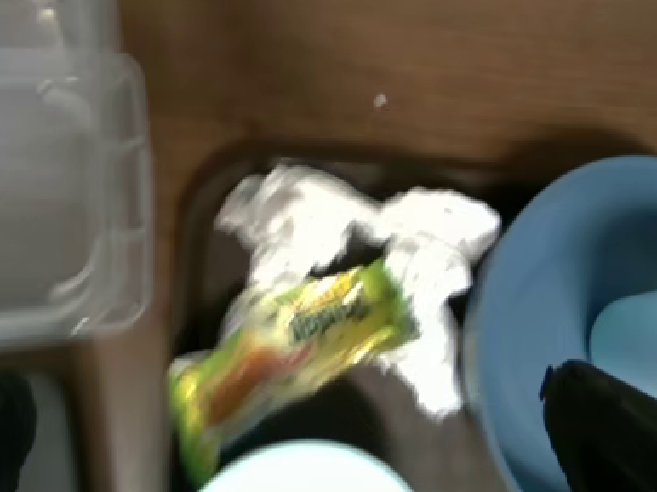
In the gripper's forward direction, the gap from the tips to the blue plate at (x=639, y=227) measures 207 mm.
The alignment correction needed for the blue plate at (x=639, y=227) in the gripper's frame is 205 mm to the right and 83 mm down.
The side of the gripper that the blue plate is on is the right.
